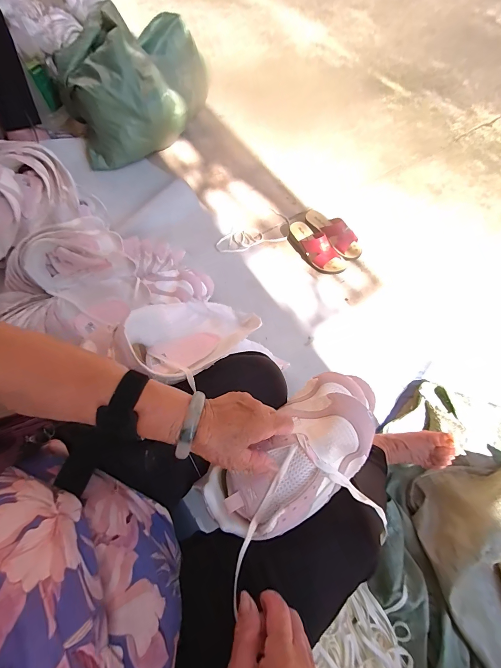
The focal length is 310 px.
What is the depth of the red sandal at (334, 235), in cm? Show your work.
Endpoints: (309, 209), (358, 257)
True span ≈ 22.6 cm
Span in pixels = √((358 - 309)² + (257 - 209)²) = 69 px
Depth = focal length · true span / span in pixels = 310 · 22.6 / 69 = 101.5 cm
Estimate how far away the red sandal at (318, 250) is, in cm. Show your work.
Endpoints: (293, 222), (337, 273)
True span ≈ 21.6 cm
Span in pixels = √((337 - 293)² + (273 - 222)²) = 67 px
Depth = focal length · true span / span in pixels = 310 · 21.6 / 67 = 99.9 cm
